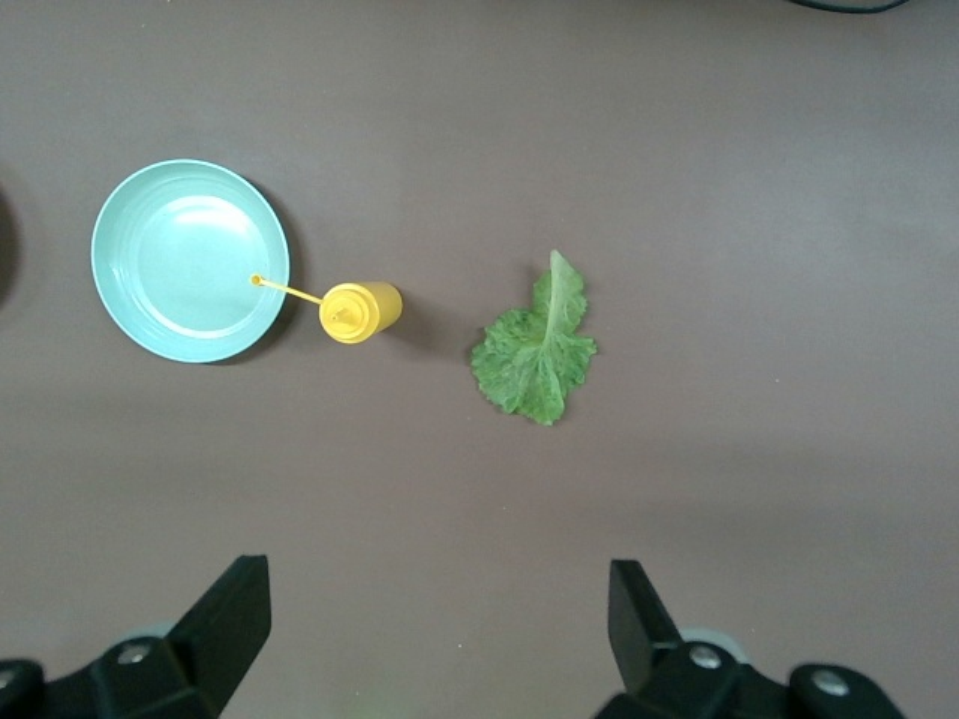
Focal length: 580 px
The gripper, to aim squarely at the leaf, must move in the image up.
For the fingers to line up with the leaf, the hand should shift 6.3 cm right.
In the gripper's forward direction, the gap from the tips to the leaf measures 43.0 cm.
